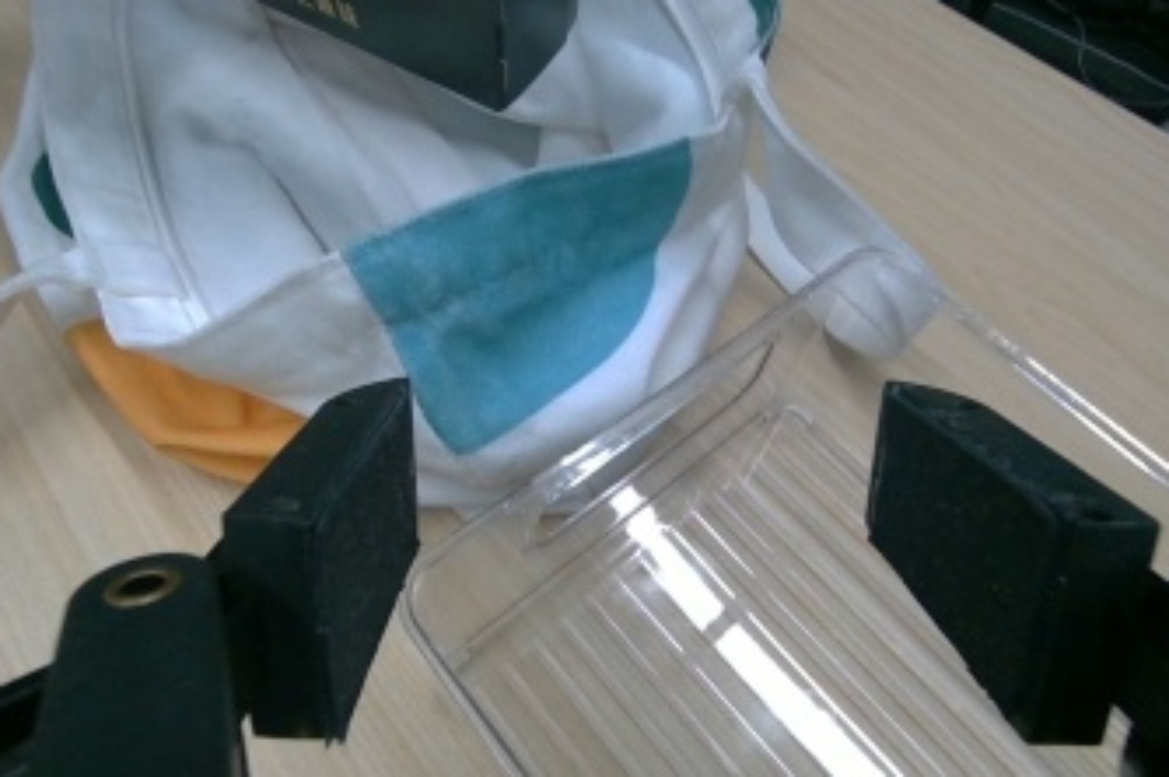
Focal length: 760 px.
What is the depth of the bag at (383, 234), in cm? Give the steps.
True span ~ 29.0 cm
Edge pixels: (12, 234), (894, 234)
Apparent span = 894 - 12 = 882 px
Distance = focal length * true span / apparent span = 760 * 29.0 / 882 = 25.0 cm
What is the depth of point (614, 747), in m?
0.203
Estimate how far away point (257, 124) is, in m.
0.317
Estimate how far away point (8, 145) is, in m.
0.307
